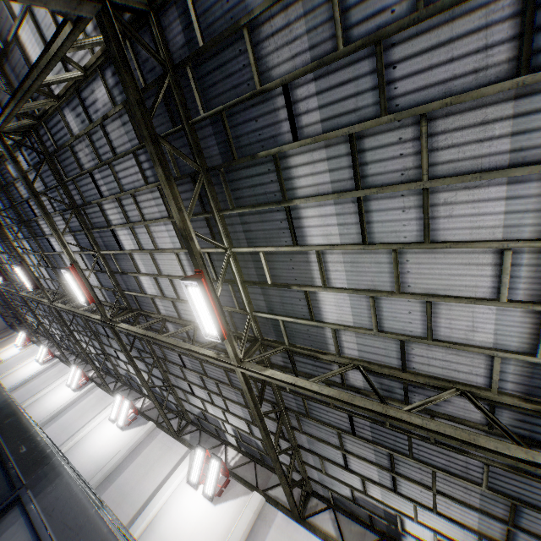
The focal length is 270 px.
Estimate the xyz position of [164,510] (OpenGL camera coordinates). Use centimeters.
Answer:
(-449, -1014, -1145)

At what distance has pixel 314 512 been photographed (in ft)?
33.0

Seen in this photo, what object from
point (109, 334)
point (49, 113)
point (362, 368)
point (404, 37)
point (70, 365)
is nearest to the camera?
point (404, 37)

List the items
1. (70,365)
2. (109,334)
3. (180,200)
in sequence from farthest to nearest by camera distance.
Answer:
(70,365) → (109,334) → (180,200)

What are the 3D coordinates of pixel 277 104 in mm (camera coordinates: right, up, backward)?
(120, 2778, -4523)

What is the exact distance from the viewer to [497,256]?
12.5ft

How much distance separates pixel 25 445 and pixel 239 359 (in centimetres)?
426

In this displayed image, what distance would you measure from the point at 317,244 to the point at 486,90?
315 centimetres

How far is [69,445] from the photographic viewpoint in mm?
15656

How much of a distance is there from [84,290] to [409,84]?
39.2 feet

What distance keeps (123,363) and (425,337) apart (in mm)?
18434

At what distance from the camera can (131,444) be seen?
1458 cm

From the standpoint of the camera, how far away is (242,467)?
40.2 ft

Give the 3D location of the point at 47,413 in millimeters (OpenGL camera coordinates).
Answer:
(-15568, -10014, -18906)

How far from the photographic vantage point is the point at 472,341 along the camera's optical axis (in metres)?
4.57

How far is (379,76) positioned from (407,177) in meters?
1.39

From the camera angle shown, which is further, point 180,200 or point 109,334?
point 109,334

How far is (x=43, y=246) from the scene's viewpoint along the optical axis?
50.7 ft

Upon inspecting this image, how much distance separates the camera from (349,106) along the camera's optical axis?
156 inches

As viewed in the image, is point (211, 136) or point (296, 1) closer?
point (296, 1)

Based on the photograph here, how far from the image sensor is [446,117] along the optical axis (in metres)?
3.44

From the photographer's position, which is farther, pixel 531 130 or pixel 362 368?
pixel 362 368

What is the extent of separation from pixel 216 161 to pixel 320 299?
3735 mm
